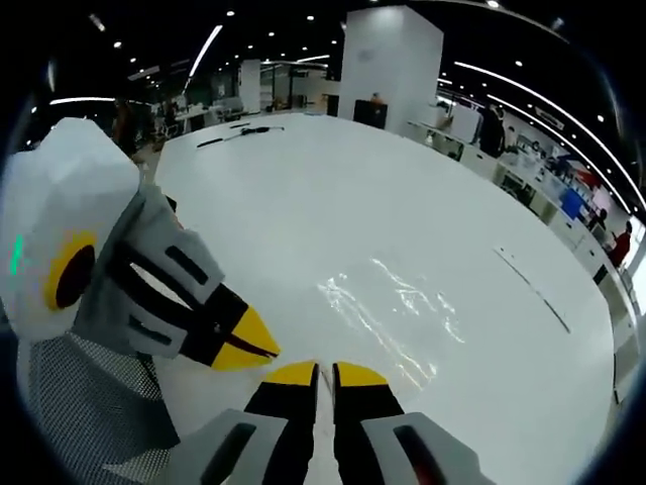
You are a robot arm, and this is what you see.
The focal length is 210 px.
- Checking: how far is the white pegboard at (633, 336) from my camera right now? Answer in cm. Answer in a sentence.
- This photo doesn't show any white pegboard.
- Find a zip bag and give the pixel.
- (389, 311)
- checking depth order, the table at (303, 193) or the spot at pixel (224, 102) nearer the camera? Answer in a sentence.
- The table at (303, 193) is the nearer one.
